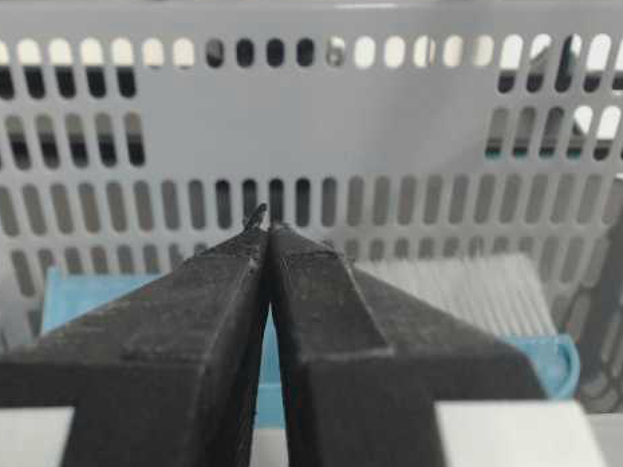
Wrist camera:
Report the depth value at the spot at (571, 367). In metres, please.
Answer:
0.447 metres
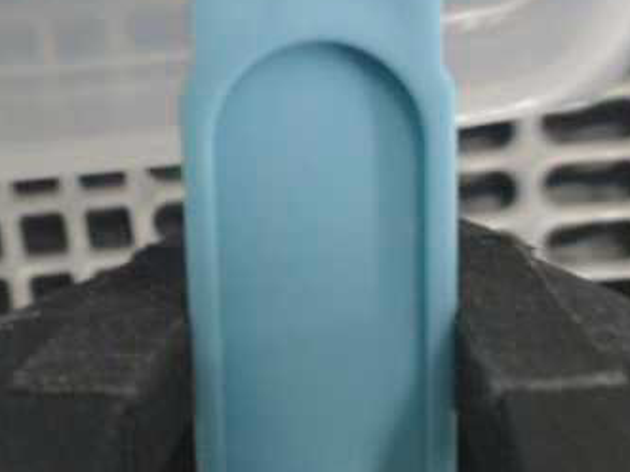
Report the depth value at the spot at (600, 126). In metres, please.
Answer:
0.272 metres
